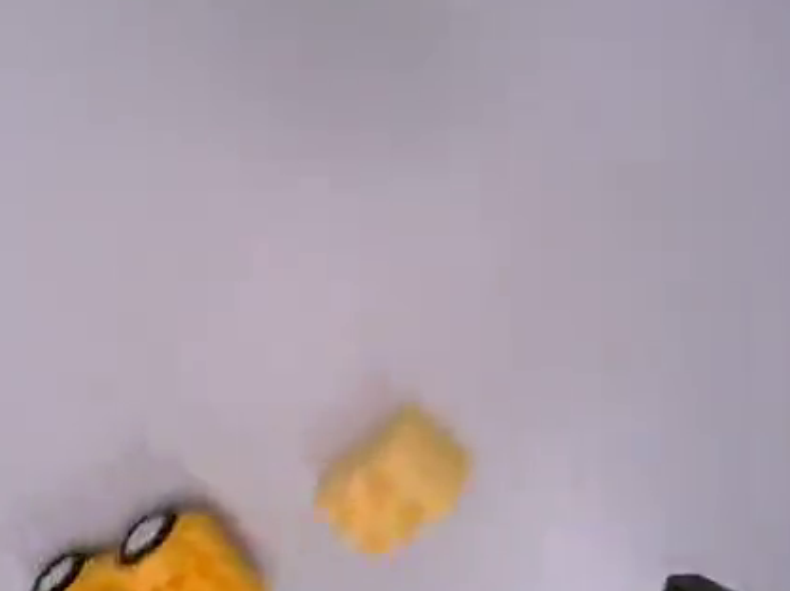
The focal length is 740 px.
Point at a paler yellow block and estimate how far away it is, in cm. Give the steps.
Position in the image: (401, 482)
Edge pixels: (339, 529), (452, 438)
Size in the image = √((452 − 339)² + (529 − 438)²) = 145 px
True size ≈ 5.2 cm
Depth = focal length × true size / size in the image = 740 × 5.2 / 145 = 26.5 cm
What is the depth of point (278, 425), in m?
0.271
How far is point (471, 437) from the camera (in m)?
0.266
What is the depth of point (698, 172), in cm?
21.8
